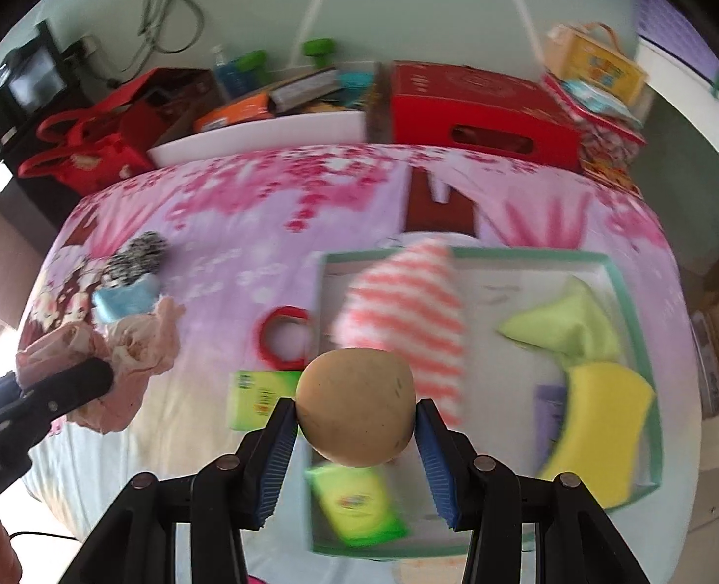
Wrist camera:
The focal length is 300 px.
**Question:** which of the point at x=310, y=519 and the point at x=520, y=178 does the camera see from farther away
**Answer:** The point at x=520, y=178

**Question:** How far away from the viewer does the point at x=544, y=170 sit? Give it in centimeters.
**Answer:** 34.6cm

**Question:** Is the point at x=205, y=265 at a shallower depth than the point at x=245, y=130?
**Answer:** Yes

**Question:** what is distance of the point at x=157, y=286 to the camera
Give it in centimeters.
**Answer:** 28.2cm

